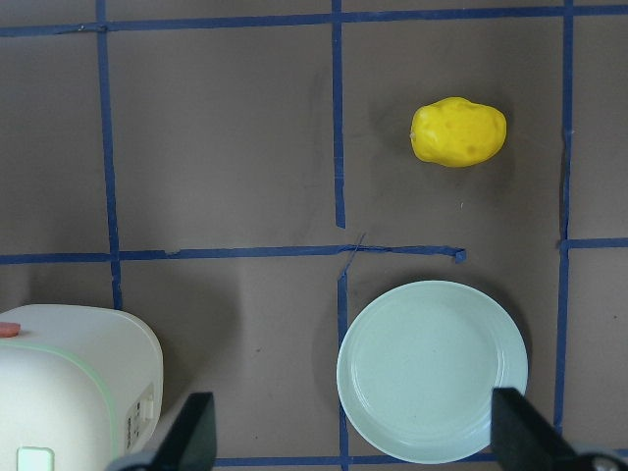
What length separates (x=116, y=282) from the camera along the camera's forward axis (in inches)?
19.44

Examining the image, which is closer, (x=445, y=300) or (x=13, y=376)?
(x=13, y=376)

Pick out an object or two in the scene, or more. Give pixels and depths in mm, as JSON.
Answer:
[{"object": "yellow potato", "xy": [459, 132], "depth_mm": 419}]

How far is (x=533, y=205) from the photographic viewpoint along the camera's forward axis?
18.84 inches

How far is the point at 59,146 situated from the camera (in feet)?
1.57

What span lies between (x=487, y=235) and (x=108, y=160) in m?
0.41

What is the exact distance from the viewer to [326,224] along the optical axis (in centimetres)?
48.4

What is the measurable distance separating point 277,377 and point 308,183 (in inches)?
8.50

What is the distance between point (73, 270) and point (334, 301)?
28.6 centimetres

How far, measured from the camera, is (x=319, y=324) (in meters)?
0.50

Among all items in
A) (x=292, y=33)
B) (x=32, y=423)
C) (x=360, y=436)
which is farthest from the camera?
(x=360, y=436)

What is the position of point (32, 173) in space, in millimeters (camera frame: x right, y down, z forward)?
(-307, -63, 483)

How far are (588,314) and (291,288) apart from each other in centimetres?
32.2

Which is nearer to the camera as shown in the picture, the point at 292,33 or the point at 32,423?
the point at 32,423

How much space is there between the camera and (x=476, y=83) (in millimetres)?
467

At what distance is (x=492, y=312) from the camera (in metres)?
0.47

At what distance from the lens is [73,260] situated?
0.49m

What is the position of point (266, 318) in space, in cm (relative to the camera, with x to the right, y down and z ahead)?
(-5.8, 9.4, 49.6)
